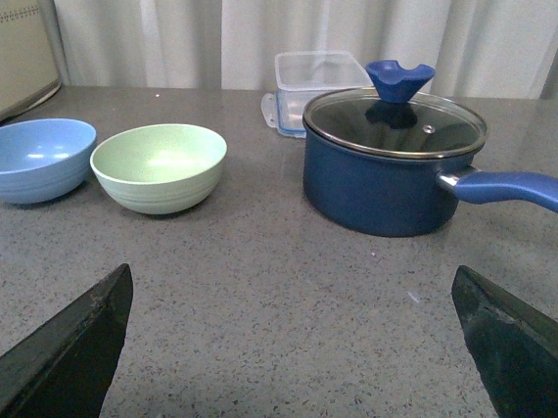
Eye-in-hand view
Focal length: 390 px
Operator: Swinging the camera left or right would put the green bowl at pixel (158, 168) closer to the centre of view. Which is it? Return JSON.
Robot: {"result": "left"}
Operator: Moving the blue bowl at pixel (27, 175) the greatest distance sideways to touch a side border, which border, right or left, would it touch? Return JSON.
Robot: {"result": "right"}
